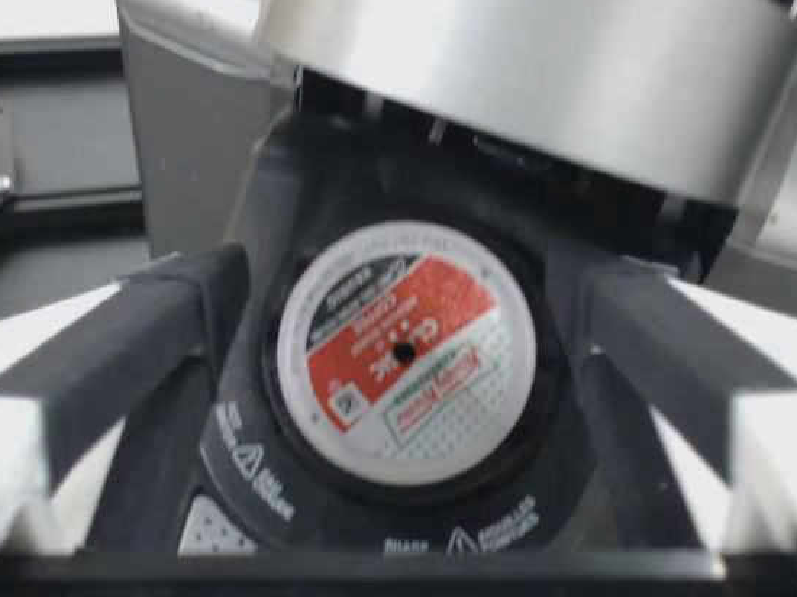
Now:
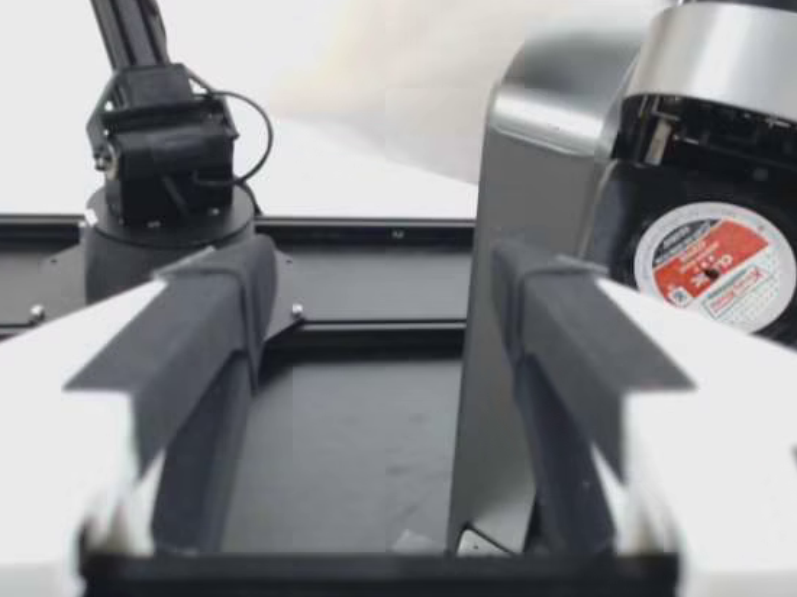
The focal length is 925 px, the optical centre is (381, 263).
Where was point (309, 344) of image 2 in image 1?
[25, 226]
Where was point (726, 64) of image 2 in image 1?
[405, 31]
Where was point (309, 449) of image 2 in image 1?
hidden
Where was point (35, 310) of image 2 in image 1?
out of view
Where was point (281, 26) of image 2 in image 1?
out of view
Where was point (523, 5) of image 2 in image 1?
out of view
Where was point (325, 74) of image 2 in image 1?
out of view
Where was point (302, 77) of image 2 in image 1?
out of view
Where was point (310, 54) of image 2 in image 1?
out of view
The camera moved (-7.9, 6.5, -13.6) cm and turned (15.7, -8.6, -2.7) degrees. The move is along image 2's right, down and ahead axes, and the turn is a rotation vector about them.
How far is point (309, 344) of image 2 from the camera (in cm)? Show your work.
In image 1: (25, 226)
Lens distortion: small
Corrected for the turn = (25, 226) rotated by (-15.7, 8.6, 2.7) degrees = (167, 466)
Disparity in x = 167 − 309 = -142 px
Pixels from centre = 167 − 381 = -214 px
Depth = (focal length × move right − pixels from centre × move ahead) ÷ disparity = (925 × (-7.9) − (-214) × (-13.6)) ÷ (-142) = (-7307.5 − 2910.4) ÷ (-142) = -10217.9 ÷ (-142) = 72.0 cm
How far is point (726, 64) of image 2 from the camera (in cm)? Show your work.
In image 1: (405, 31)
Lens distortion: small
Corrected for the turn = (405, 31) rotated by (-15.7, 8.6, 2.7) degrees = (548, 293)
Disparity in y = 293 − 64 = 229 px
Pixels from centre = 293 − 263 = 30 px
Depth = (focal length × move down − pixels from centre × move ahead) ÷ disparity = (925 × 6.5 − 30 × (-13.6)) ÷ 229 = (6012.5 − (-408)) ÷ 229 = 6420.5 ÷ 229 = 28.0 cm
